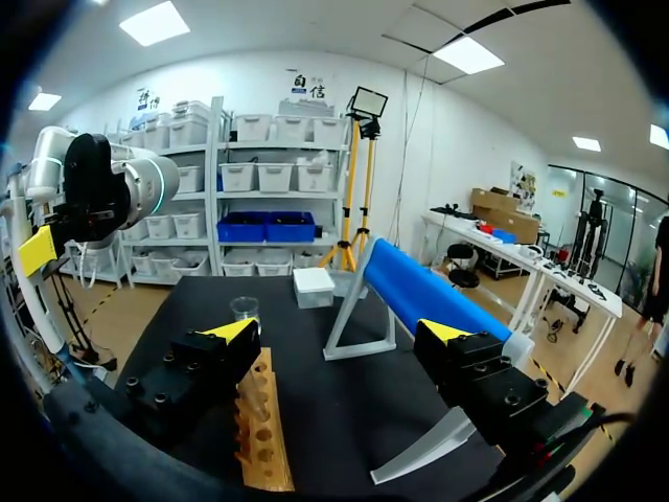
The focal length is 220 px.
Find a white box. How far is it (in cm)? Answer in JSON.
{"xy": [314, 283], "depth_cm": 61.0}
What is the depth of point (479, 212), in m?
2.800
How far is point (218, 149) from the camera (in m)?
1.499
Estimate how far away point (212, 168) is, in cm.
153.3
